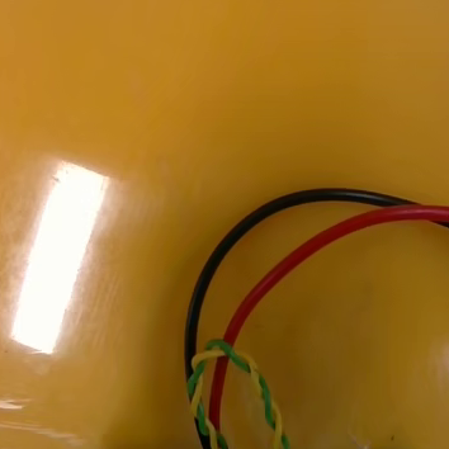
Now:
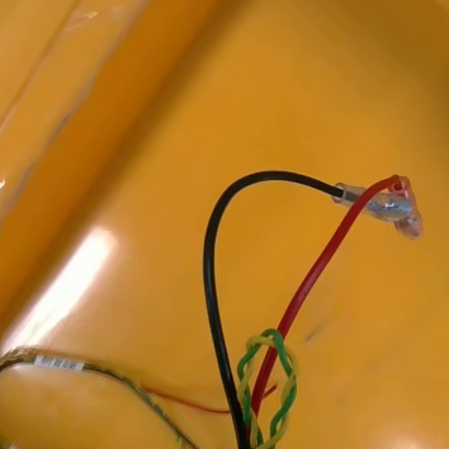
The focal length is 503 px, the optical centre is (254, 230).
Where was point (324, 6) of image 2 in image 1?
out of view
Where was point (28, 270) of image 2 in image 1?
out of view
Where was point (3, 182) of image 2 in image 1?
out of view
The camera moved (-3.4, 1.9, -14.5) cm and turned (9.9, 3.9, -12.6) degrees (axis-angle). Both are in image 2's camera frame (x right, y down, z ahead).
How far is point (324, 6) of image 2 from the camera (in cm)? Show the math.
In image 1: out of view, so can't triangulate
Depth by eye ≈ 20.4 cm
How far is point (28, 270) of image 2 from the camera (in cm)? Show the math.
In image 1: out of view, so can't triangulate
Depth by eye ≈ 23.1 cm
